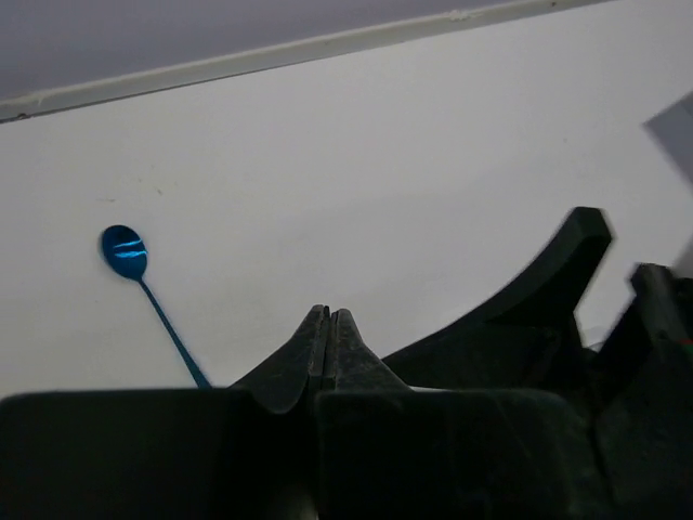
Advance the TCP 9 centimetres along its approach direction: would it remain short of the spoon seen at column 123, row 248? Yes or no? yes
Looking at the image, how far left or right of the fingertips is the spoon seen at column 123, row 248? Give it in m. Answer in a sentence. Compared with the fingertips, the spoon seen at column 123, row 248 sits off to the side by 0.221 metres left.
